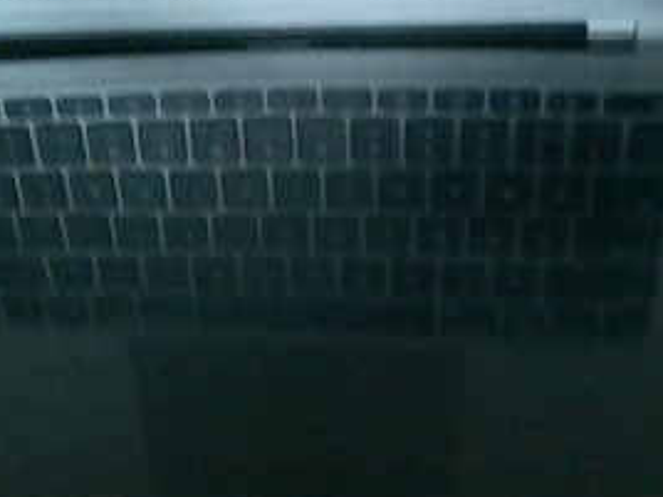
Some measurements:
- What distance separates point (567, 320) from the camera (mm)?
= 178
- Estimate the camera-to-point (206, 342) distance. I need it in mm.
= 179
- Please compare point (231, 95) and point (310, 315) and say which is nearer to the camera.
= point (310, 315)
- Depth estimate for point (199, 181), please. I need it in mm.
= 236
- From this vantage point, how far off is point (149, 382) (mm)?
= 170
